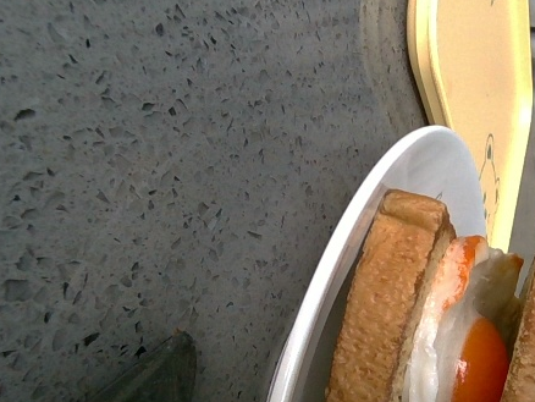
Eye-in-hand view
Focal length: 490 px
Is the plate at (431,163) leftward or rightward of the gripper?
right

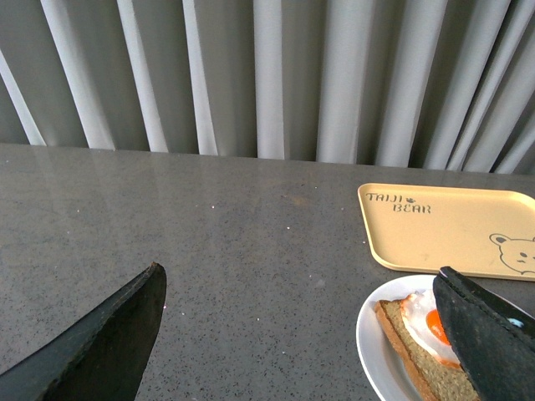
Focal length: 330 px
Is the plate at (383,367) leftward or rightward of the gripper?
right

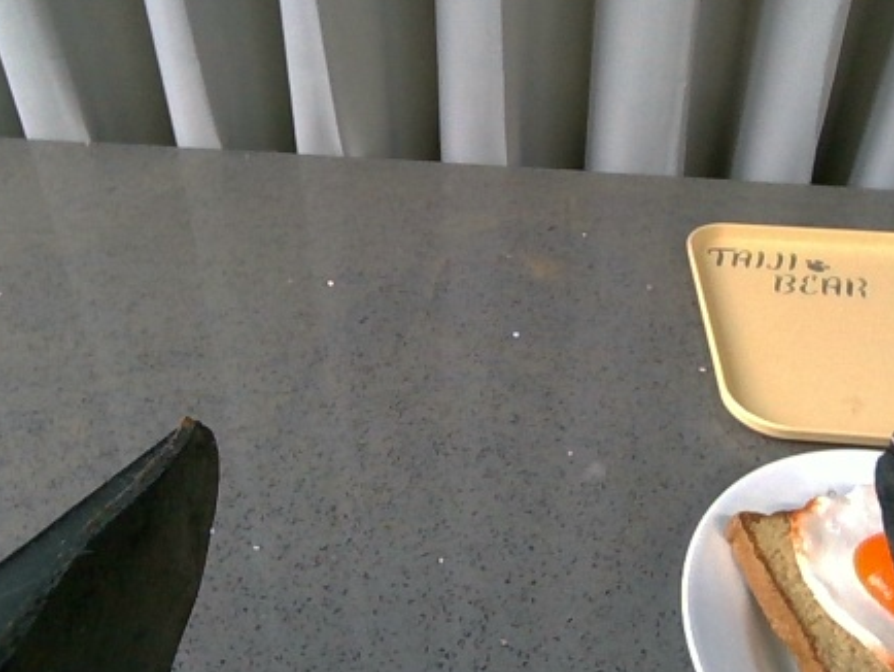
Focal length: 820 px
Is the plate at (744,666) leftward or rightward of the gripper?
right

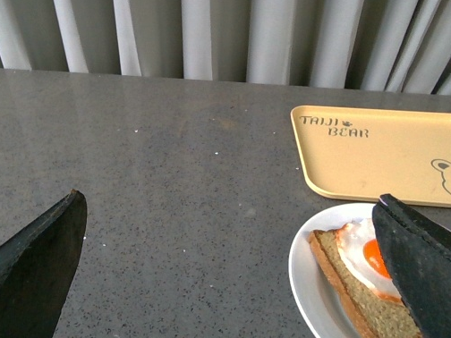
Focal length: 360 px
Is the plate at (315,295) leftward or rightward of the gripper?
right

